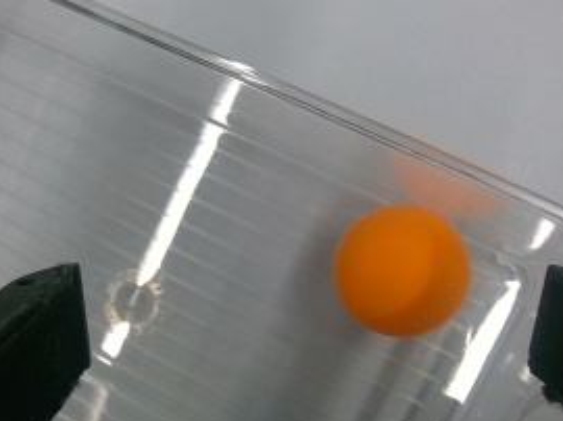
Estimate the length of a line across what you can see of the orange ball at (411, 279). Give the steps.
Real span ≈ 3.8 cm
Opposite edges: (355, 224), (450, 318)
Apparent span = √((450 - 355)² + (318 - 224)²) = 134 px
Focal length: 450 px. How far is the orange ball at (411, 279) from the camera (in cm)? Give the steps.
Distance from the camera = focal length · real span / apparent span = 450 · 3.8 / 134 = 12.8 cm
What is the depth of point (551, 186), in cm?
15.7
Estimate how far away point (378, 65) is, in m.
0.165
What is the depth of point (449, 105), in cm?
16.2
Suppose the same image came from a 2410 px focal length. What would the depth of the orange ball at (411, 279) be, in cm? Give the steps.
Distance from the camera = focal length · real span / apparent span = 2410 · 3.8 / 134 = 68.3 cm
